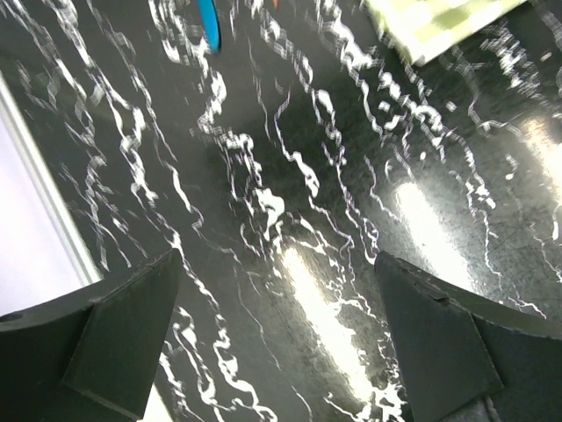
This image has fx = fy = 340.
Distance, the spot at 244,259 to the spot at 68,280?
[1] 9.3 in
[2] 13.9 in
1
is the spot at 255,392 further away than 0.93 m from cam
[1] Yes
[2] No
2
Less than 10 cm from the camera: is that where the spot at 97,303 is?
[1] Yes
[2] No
1
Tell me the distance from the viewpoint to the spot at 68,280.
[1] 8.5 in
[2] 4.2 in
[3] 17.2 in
3
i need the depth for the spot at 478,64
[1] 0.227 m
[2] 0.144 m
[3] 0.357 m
3
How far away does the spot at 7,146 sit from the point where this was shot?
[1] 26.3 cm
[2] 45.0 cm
2
